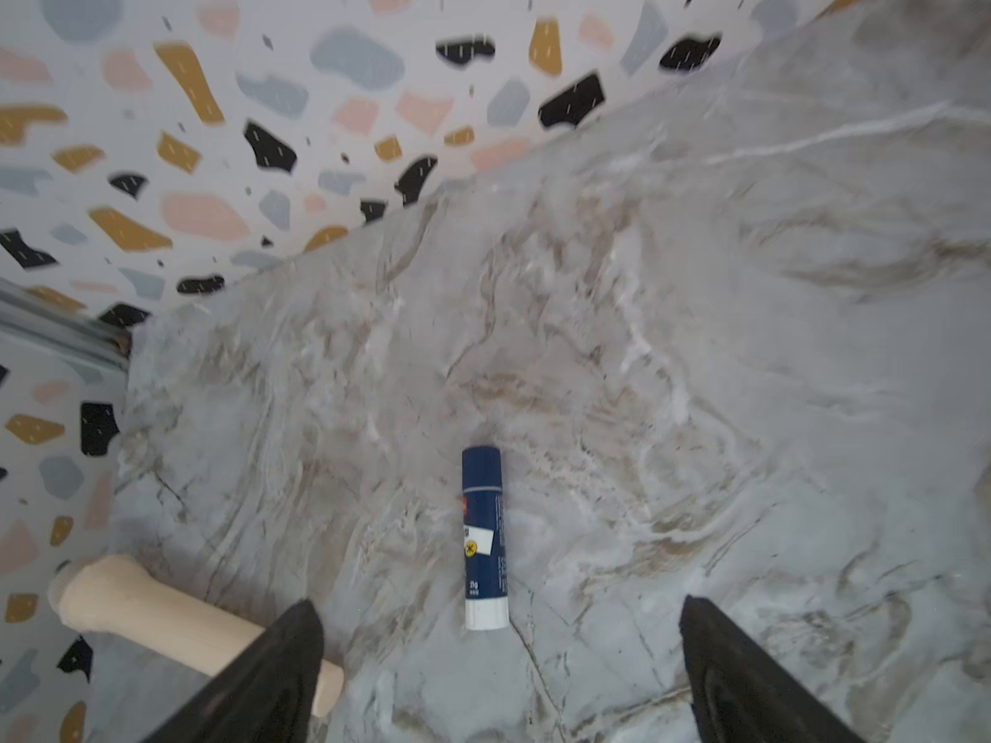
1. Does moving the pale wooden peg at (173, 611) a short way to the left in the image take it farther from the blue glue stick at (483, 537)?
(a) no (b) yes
b
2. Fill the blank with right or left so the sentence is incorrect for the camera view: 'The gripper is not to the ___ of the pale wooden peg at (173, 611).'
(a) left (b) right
b
